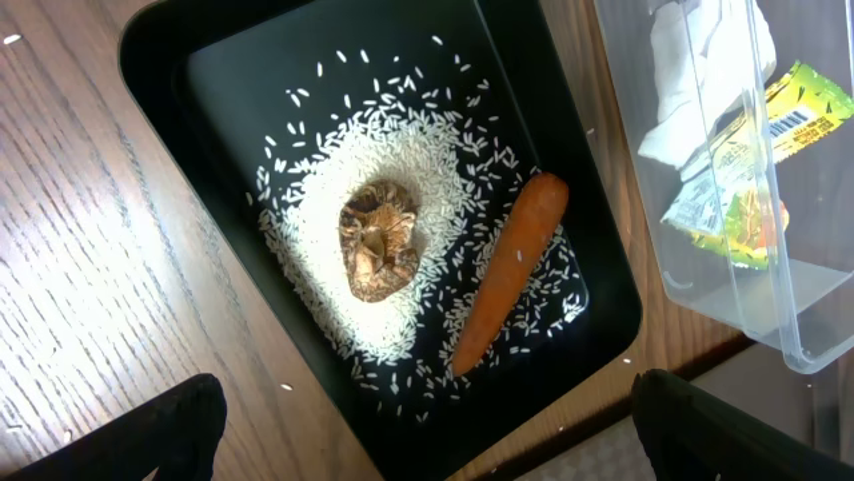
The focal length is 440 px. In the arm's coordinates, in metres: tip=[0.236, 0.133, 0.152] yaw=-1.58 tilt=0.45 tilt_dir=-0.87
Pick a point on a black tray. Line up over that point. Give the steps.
Black tray: pixel (184, 94)
Where the gripper would land: (330, 255)
Offset right in the picture: about -0.068 m
Offset up in the picture: about 0.083 m
Picture right, in the arm's axes = (cos(yaw), sin(yaw)) = (cos(-1.58), sin(-1.58)) = (-0.009, -1.000)
Picture up, in the arm's axes = (-sin(yaw), cos(yaw)) = (1.000, -0.009)
Move = offset right * picture right + offset up * picture up = -0.068 * (-0.009, -1.000) + 0.083 * (1.000, -0.009) = (0.084, 0.067) m
New position = tip + move = (0.236, 0.133) + (0.084, 0.067) = (0.320, 0.200) m
Length of the move = sqrt(0.084^2 + 0.067^2) = 0.107 m
Lined up to begin with (within 0.02 m)? 0.107 >= 0.02, so no
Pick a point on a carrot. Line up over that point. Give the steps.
Carrot: pixel (531, 222)
Where the gripper would land: (330, 255)
Offset right in the picture: about 0.112 m
Offset up in the picture: about 0.019 m
Picture right, in the arm's axes = (cos(yaw), sin(yaw)) = (cos(-1.58), sin(-1.58)) = (-0.009, -1.000)
Picture up, in the arm's axes = (-sin(yaw), cos(yaw)) = (1.000, -0.009)
Move = offset right * picture right + offset up * picture up = 0.112 * (-0.009, -1.000) + 0.019 * (1.000, -0.009) = (0.018, -0.112) m
New position = tip + move = (0.236, 0.133) + (0.018, -0.112) = (0.254, 0.021) m
Length of the move = sqrt(0.018^2 + (-0.112)^2) = 0.113 m
Lined up to begin with (within 0.02 m)? 0.113 >= 0.02, so no
